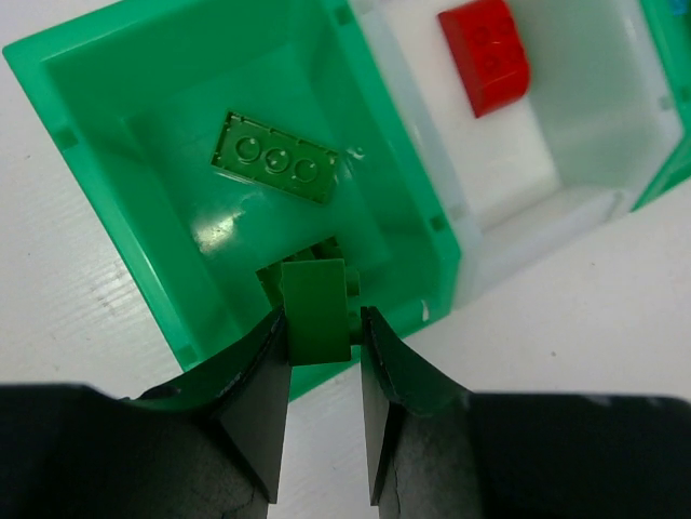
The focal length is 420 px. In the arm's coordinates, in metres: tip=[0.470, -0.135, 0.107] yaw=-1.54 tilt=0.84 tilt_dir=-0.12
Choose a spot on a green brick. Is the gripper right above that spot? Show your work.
Green brick: pixel (315, 306)
Going straight down, the gripper lands at: (327, 312)
Error right in the image ≈ -0.006 m
Error up in the image ≈ 0.005 m
Image right, in the arm's axes = (cos(yaw), sin(yaw)) = (cos(-1.54), sin(-1.54)) = (0.031, -1.000)
Image up, in the arm's axes = (-sin(yaw), cos(yaw)) = (1.000, 0.031)
Move = error right × image right + error up × image up = -0.006 × (0.031, -1.000) + 0.005 × (1.000, 0.031) = (0.005, 0.006) m
Target = tip + move = (0.470, -0.135) + (0.005, 0.006) = (0.475, -0.129) m
Length of the move = √(0.005² + 0.006²) = 0.008 m
Lined up (within 0.02 m)? 0.008 < 0.02, so yes
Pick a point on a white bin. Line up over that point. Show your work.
White bin: pixel (605, 142)
Going straight down, the gripper lands at: (327, 312)
Error right in the image ≈ 0.153 m
Error up in the image ≈ 0.078 m
Image right, in the arm's axes = (cos(yaw), sin(yaw)) = (cos(-1.54), sin(-1.54)) = (0.031, -1.000)
Image up, in the arm's axes = (-sin(yaw), cos(yaw)) = (1.000, 0.031)
Move = error right × image right + error up × image up = 0.153 × (0.031, -1.000) + 0.078 × (1.000, 0.031) = (0.083, -0.151) m
Target = tip + move = (0.470, -0.135) + (0.083, -0.151) = (0.553, -0.286) m
Length of the move = √(0.083² + (-0.151)²) = 0.172 m
Lined up already (within 0.02 m)? 0.172 ≥ 0.02, so no
